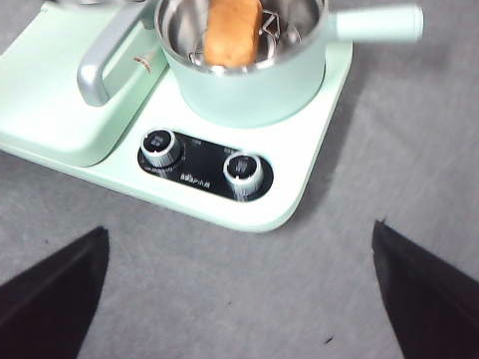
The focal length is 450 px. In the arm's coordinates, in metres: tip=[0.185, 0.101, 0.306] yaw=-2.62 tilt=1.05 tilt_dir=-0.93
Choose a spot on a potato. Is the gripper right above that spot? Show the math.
Potato: pixel (232, 29)
Spot straight below the gripper: below the image
Offset right in the image ≈ -0.034 m
Offset up in the image ≈ 0.262 m
Image right, in the arm's axes = (cos(yaw), sin(yaw)) = (cos(-2.62), sin(-2.62)) = (-0.867, -0.498)
Image up, in the arm's axes = (-sin(yaw), cos(yaw)) = (0.498, -0.867)
Move = offset right × image right + offset up × image up = -0.034 × (-0.867, -0.498) + 0.262 × (0.498, -0.867) = (0.160, -0.210) m
Goal = tip + move = (0.185, 0.101) + (0.160, -0.210) = (0.345, -0.109) m
Length of the move = √(0.160² + (-0.210)²) = 0.264 m
Lined up (within 0.02 m)? 0.264 ≥ 0.02, so no
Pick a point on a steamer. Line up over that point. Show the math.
Steamer: pixel (242, 89)
Spot straight below the gripper: below the image
Offset right in the image ≈ -0.030 m
Offset up in the image ≈ 0.212 m
Image right, in the arm's axes = (cos(yaw), sin(yaw)) = (cos(-2.62), sin(-2.62)) = (-0.867, -0.498)
Image up, in the arm's axes = (-sin(yaw), cos(yaw)) = (0.498, -0.867)
Move = offset right × image right + offset up × image up = -0.030 × (-0.867, -0.498) + 0.212 × (0.498, -0.867) = (0.132, -0.169) m
Goal = tip + move = (0.185, 0.101) + (0.132, -0.169) = (0.317, -0.068) m
Length of the move = √(0.132² + (-0.169)²) = 0.214 m
Lined up before the move (within 0.02 m)? 0.214 ≥ 0.02, so no
